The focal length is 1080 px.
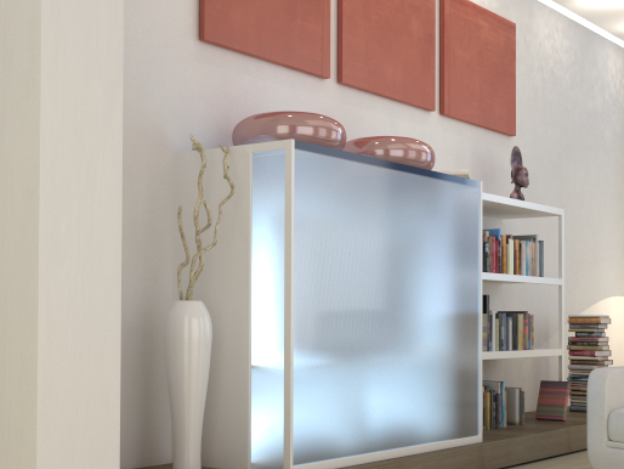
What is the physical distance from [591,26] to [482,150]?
7.41 feet

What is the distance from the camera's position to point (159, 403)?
4.74m

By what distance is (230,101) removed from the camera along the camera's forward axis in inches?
206

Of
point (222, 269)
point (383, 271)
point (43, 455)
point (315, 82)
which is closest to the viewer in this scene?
point (43, 455)

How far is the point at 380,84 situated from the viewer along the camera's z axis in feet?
20.5

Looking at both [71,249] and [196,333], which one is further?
[196,333]

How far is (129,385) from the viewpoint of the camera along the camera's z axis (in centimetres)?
460

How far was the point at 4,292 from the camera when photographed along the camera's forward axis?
346 centimetres

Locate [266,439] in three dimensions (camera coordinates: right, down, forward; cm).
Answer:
(-19, 86, 447)

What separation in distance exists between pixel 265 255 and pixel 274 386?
0.55 meters

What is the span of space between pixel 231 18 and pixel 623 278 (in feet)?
17.3

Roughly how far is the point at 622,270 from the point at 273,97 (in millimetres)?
4814

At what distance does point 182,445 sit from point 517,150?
12.0 ft

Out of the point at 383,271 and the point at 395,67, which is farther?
the point at 395,67

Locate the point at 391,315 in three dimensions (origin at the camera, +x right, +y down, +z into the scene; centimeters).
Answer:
(37, 38, 505)

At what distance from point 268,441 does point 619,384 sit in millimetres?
2015

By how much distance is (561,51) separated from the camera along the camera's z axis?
839 cm

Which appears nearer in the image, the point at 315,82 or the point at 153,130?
the point at 153,130

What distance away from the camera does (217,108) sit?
16.9 feet

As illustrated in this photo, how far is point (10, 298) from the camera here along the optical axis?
344 centimetres

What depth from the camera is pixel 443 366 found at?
542 cm

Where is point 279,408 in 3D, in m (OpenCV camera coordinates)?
(-0.13, 0.72, 4.44)

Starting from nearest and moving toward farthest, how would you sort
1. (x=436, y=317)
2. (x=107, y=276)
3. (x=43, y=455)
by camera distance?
(x=43, y=455) < (x=107, y=276) < (x=436, y=317)
